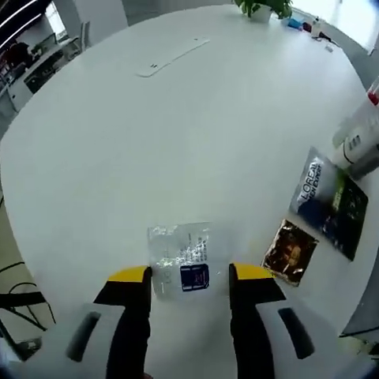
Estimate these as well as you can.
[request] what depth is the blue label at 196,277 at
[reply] 0.114 metres
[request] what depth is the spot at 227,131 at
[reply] 0.220 metres
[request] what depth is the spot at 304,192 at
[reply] 0.179 metres
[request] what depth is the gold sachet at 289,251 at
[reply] 0.161 metres
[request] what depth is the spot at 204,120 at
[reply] 0.229 metres
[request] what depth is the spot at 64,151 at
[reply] 0.240 metres
